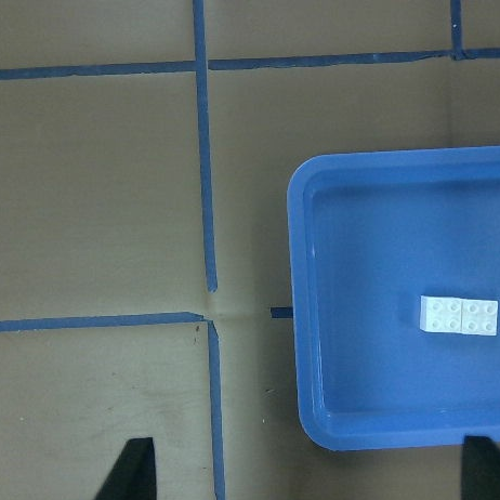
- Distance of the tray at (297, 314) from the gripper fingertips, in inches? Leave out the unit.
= 11.3
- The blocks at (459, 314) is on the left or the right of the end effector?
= right
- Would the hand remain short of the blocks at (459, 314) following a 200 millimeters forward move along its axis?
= Yes
